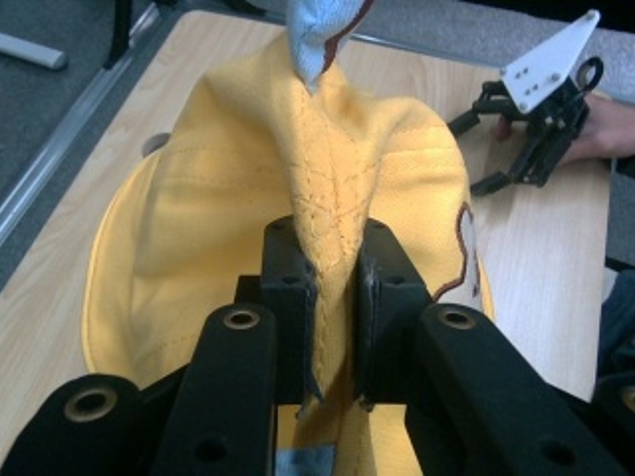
Operator: whats closer to the camera the spot at [481, 48] or the spot at [358, 397]
Robot: The spot at [358, 397]
Operator: whats closer to the camera the spot at [205, 266] or the spot at [370, 294]
Robot: The spot at [370, 294]
Operator: whats closer to the camera the spot at [221, 34] or the spot at [368, 322]
Robot: The spot at [368, 322]
